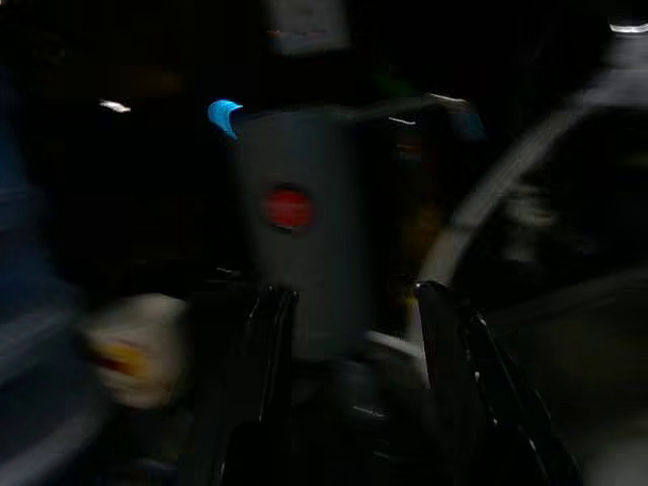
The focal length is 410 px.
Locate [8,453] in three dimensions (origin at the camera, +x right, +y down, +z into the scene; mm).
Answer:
(-240, 160, 308)

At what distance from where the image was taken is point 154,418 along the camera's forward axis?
0.347 metres

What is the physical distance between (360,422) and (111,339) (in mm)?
215

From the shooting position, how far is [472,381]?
72mm

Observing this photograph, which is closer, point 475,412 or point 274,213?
point 475,412

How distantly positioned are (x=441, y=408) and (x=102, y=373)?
35.8cm

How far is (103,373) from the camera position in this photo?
350 millimetres

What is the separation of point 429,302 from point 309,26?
16.44 inches

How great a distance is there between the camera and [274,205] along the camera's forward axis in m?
0.359

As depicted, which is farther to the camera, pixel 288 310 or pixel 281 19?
pixel 281 19

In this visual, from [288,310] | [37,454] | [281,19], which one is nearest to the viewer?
[288,310]

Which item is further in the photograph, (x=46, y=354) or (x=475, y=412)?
(x=46, y=354)

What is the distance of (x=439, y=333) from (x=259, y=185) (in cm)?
29.2

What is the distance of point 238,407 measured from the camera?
6.8 centimetres

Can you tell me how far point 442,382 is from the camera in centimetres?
8.0

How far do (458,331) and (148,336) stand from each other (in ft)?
1.070

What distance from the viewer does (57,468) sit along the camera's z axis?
308 millimetres

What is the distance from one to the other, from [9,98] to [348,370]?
1.379ft

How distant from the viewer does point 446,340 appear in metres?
0.083

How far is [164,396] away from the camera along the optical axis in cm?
35.7

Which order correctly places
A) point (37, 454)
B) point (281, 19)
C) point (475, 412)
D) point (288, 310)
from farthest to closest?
point (281, 19), point (37, 454), point (288, 310), point (475, 412)

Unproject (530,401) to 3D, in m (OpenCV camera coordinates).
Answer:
(0.032, 0.026, 0.066)

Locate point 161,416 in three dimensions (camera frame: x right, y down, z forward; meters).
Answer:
(-0.142, 0.151, 0.348)
